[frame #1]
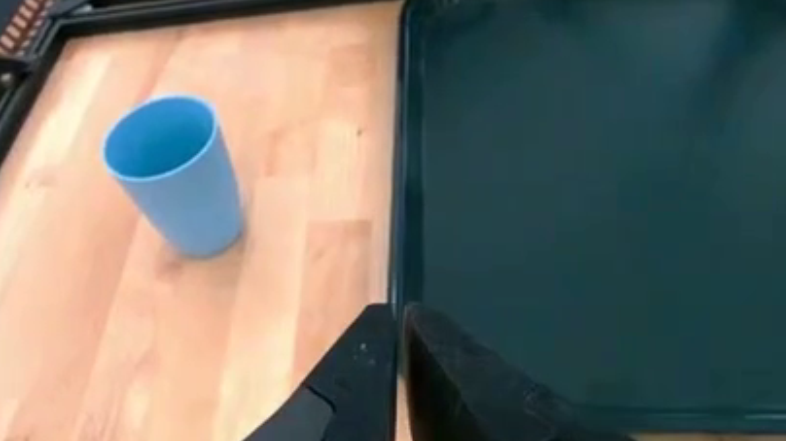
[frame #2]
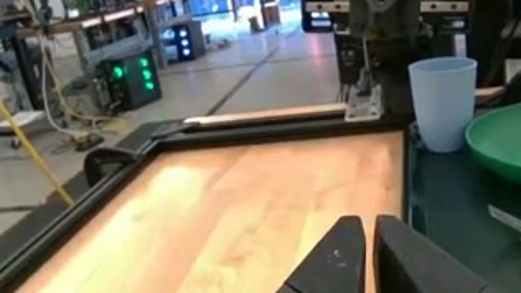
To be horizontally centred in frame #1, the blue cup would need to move right.
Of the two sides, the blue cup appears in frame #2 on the right.
